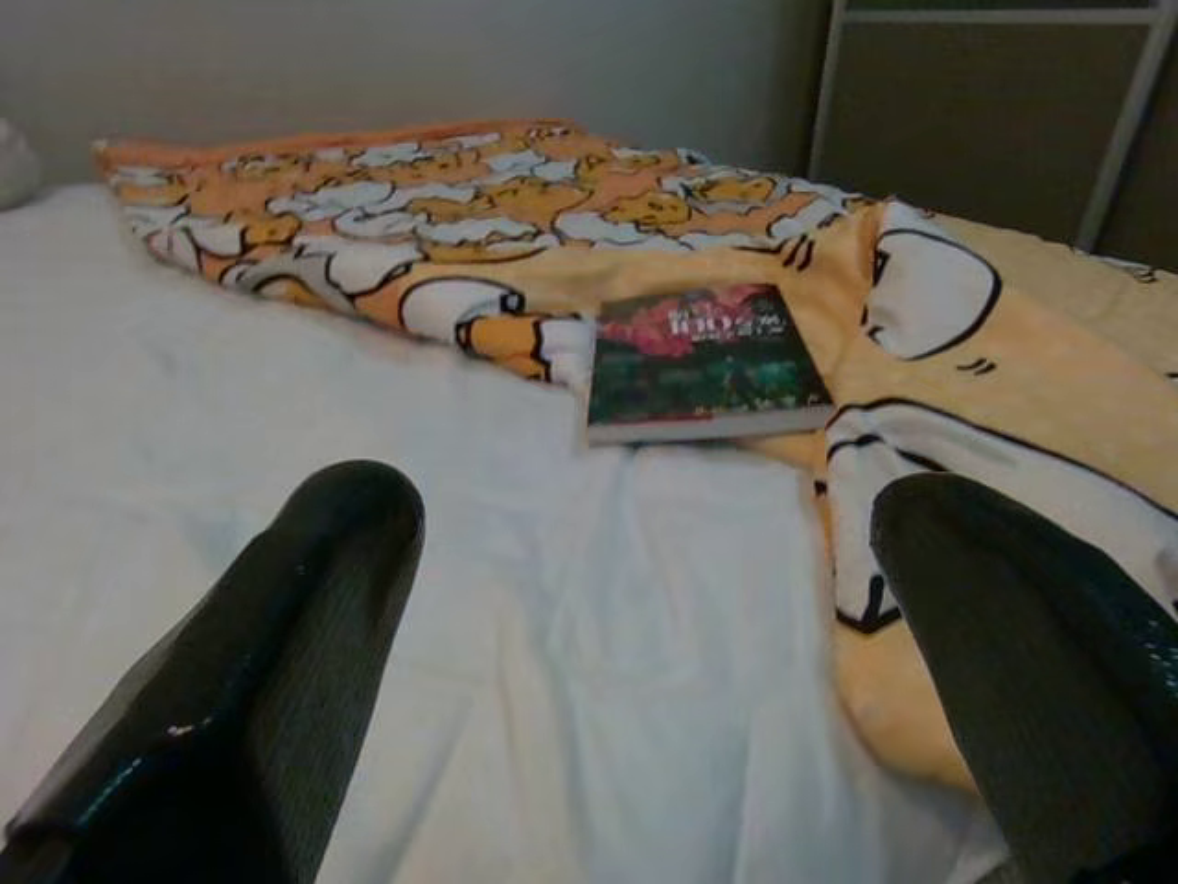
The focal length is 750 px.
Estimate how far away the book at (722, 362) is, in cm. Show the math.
Physical size ≈ 13.8 cm
Edges: (592, 376), (808, 354)
Apparent size = sqrt((808 - 592)^2 + (376 - 354)^2) = 217 px
Depth = focal length * physical size / apparent size = 750 * 13.8 / 217 = 47.7 cm
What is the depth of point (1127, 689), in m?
0.060
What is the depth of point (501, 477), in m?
0.417
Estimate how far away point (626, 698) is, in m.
0.297
